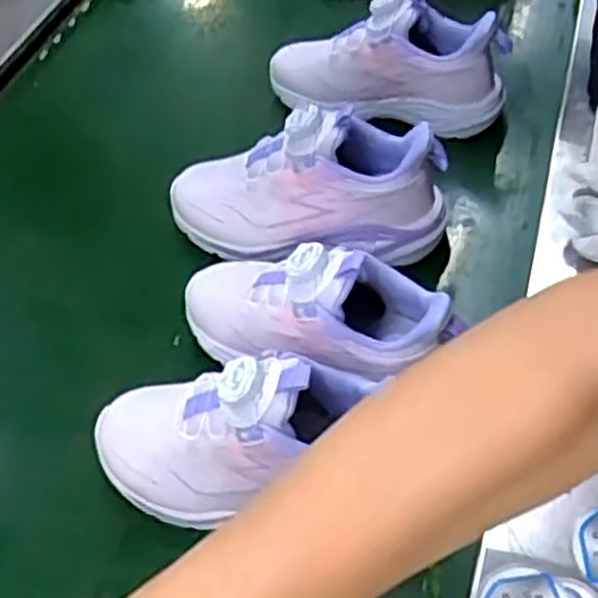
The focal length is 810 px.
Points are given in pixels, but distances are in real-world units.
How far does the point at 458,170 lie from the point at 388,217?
14.5 centimetres

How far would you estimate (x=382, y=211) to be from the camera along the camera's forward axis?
0.575 meters

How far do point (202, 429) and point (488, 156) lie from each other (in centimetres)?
37.7

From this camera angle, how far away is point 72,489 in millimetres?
546

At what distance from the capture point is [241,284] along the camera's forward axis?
1.818 ft

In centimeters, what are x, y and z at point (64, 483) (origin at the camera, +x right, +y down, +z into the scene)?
(-15.2, 12.0, 55.2)

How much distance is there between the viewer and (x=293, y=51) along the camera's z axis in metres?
0.738

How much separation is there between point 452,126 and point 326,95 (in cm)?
12.0

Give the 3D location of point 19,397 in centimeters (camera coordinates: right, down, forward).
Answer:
(-20.2, 7.1, 61.8)

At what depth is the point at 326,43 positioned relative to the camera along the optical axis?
713mm

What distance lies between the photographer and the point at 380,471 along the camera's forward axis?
279 millimetres

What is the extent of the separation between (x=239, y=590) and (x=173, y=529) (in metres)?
0.242

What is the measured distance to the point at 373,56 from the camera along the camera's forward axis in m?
0.673

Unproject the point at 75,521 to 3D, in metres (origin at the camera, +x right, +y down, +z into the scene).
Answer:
(-0.137, 0.138, 0.526)

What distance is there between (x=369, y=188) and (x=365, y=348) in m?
0.139

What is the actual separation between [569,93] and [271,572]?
0.565 metres

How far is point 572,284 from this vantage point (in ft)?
0.997

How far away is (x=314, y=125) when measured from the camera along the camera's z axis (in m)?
0.562
